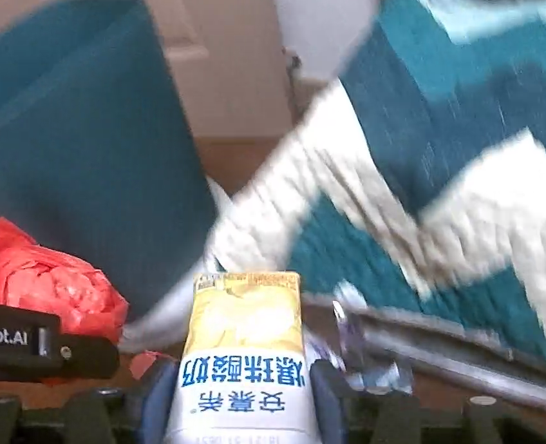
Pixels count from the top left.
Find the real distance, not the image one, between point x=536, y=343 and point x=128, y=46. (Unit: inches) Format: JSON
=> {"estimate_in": 15.7}
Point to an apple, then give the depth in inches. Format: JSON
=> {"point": null, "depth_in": null}
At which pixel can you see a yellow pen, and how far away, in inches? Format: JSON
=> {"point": null, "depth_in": null}
